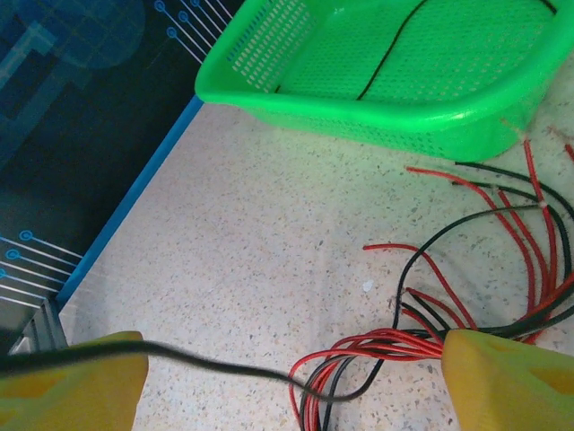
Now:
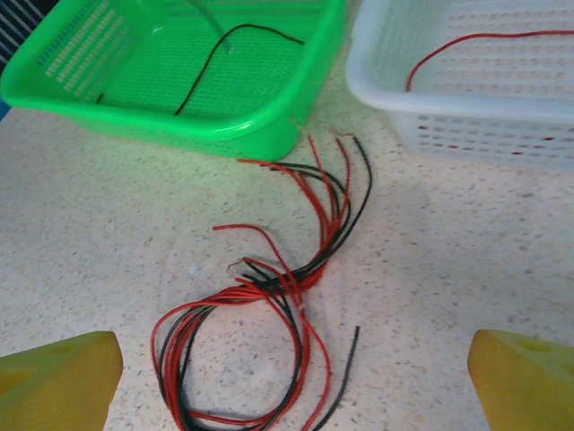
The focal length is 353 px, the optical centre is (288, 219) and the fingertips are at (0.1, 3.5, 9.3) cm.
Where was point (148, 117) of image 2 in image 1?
[326, 105]
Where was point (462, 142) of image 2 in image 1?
out of view
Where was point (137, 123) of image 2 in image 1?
[313, 113]
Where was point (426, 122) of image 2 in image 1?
out of view
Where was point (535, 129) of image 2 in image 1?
out of view
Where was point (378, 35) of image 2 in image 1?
out of view
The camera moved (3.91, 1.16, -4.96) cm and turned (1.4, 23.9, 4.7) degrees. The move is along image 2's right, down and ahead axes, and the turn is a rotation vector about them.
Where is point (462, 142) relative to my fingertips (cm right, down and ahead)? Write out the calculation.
Match in image 1: out of view, so can't triangulate
Depth ≈ 24.7 cm
Right of the camera = (x − centre x) × depth / focal length = (462 − 288) × 24.7 / 353 = 12.2 cm
Down from the camera = (y − centre y) × depth / focal length = (142 − 219) × 24.7 / 353 = -5.4 cm
Offset = (right, down, depth) − fingertips = (12.2, -5.4, 24.7) − (0.1, 3.5, 9.3) = (12.1, -8.9, 15.4) cm
Between the fingers? no
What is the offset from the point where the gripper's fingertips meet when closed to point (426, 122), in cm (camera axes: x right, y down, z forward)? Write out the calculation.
Match in image 1: out of view, so can't triangulate
Depth ≈ 23.0 cm
Right of the camera = (x − centre x) × depth / focal length = (426 − 288) × 23.0 / 353 = 9.0 cm
Down from the camera = (y − centre y) × depth / focal length = (122 − 219) × 23.0 / 353 = -6.3 cm
Offset = (right, down, depth) − fingertips = (9.0, -6.3, 23.0) − (0.1, 3.5, 9.3) = (8.9, -9.8, 13.7) cm
Between the fingers? no
